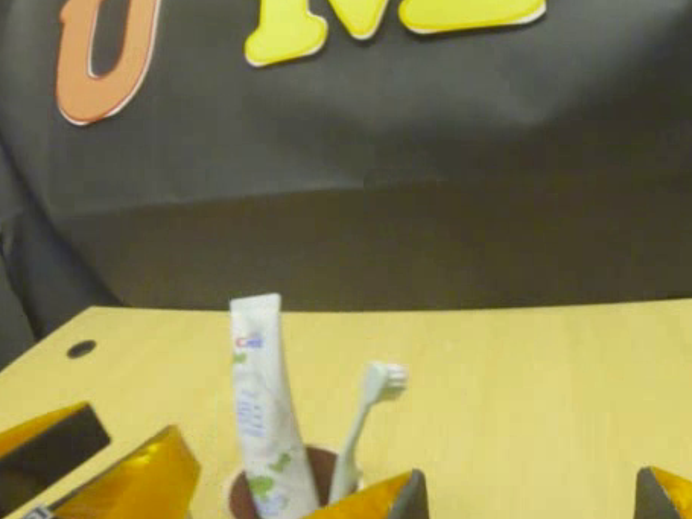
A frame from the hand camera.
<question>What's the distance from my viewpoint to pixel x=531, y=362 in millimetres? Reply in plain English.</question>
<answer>Along the camera's viewing axis, pixel x=531, y=362 is 410 mm out.</answer>
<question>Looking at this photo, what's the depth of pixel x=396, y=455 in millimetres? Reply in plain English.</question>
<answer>In this image, the depth of pixel x=396, y=455 is roughly 338 mm.</answer>
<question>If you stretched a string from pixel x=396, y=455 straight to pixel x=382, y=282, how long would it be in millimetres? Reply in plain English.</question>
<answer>The direct distance between pixel x=396, y=455 and pixel x=382, y=282 works out to 260 mm.</answer>
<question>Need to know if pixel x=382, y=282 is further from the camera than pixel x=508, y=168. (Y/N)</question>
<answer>Y</answer>
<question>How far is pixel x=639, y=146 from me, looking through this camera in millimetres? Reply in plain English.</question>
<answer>Seen from the camera, pixel x=639, y=146 lies at a depth of 401 mm.</answer>
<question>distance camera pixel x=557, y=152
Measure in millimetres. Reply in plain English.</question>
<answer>From the lens, pixel x=557, y=152 is about 431 mm away.</answer>
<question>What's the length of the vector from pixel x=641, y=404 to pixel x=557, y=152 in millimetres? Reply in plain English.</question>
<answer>distance from pixel x=641, y=404 to pixel x=557, y=152 is roughly 270 mm</answer>
